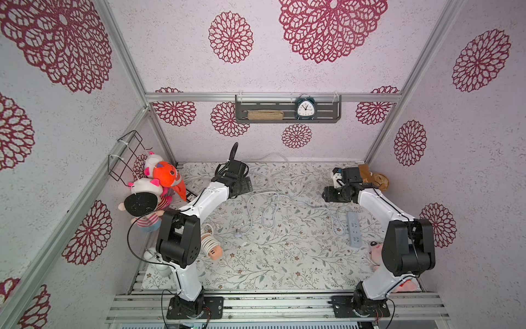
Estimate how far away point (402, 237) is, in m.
0.47
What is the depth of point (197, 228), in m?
0.50
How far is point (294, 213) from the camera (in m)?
1.02
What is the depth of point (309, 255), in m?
0.88
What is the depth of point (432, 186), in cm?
81.9
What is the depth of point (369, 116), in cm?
105.4
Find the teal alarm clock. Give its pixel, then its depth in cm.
(303, 110), 91.6 cm
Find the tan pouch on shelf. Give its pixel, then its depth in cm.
(253, 114), 89.6 cm
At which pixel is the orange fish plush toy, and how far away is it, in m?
(167, 175), 0.906 m
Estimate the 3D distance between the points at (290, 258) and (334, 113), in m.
0.69
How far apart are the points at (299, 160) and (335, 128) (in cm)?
28.2
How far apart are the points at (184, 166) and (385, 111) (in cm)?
113.9
